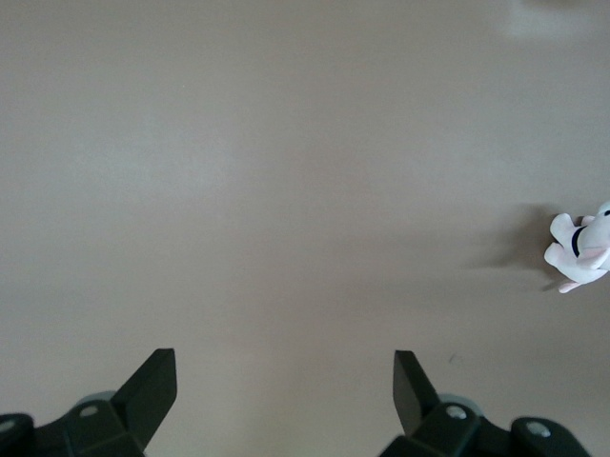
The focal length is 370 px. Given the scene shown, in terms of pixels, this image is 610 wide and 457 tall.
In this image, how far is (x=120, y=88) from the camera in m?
0.608

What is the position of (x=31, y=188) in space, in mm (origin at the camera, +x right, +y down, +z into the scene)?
(-466, -75, 618)

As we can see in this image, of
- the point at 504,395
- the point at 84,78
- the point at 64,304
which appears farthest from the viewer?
the point at 504,395

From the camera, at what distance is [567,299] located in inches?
26.81

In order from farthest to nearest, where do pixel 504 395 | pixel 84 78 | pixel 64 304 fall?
pixel 504 395
pixel 64 304
pixel 84 78

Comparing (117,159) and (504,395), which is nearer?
(117,159)

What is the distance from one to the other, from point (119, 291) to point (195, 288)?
0.437ft

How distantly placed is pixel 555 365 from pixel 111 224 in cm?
85.2

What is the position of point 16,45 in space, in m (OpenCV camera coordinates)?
(-0.470, -0.303, 0.593)

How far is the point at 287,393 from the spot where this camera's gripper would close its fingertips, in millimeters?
566

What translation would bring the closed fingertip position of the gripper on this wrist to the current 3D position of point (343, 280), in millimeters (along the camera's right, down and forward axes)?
(74, 23, 495)

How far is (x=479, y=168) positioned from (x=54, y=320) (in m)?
0.796

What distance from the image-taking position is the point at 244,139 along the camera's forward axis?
0.625 metres

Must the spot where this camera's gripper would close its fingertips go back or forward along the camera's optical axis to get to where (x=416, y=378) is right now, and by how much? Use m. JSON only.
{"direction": "back", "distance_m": 0.039}

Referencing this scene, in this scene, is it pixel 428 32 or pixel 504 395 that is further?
pixel 504 395

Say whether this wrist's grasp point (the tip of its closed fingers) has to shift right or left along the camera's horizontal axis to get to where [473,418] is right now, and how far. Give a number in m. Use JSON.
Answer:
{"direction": "right", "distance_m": 0.056}

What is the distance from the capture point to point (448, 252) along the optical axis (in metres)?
0.662

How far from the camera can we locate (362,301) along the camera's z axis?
2.181ft

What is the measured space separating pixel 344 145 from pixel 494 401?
0.558 m

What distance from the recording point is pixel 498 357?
2.256 ft

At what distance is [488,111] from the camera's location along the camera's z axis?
0.639 meters

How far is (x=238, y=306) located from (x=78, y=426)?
56.6cm

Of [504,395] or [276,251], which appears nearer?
[276,251]

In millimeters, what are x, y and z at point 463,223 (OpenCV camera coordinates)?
(278, -17, 657)

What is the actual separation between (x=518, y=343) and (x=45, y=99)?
93.4 centimetres

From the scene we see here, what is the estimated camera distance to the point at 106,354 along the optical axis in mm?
656

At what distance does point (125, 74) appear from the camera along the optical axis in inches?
23.85
